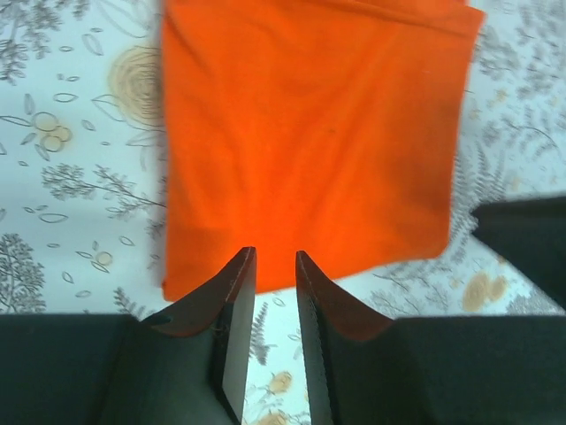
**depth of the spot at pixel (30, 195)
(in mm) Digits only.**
161

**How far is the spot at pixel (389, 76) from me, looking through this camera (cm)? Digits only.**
22.8

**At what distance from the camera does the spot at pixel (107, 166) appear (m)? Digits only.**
0.174

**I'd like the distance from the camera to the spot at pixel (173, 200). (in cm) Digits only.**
18.3

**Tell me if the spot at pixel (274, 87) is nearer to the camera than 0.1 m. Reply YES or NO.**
NO.

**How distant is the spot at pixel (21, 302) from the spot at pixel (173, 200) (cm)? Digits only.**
8.9

